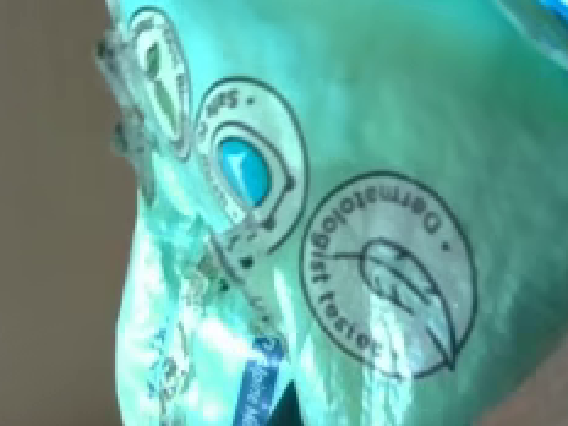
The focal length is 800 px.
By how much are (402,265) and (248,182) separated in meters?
0.02

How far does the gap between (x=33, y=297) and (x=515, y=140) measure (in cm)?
42.7

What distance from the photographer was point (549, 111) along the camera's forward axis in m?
0.07

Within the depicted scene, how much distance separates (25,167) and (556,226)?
302 mm

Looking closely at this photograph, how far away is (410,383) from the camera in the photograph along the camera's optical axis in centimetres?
7.0

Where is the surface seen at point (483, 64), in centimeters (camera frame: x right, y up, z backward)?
(1.9, 1.4, -7.4)

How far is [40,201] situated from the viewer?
0.37 metres

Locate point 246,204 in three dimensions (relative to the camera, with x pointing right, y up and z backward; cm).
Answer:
(-0.3, 0.1, -7.8)

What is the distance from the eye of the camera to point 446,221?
71mm

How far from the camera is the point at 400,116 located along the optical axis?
74 mm

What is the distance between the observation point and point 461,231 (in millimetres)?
71

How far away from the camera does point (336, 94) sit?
0.251 ft

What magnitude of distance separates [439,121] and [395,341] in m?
0.02

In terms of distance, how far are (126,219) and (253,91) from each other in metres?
0.35

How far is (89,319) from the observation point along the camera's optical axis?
523 mm

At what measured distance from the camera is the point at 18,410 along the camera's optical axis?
62.8cm

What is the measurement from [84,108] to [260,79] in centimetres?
25.1

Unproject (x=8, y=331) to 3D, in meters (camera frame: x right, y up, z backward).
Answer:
(-0.159, -0.067, -0.495)
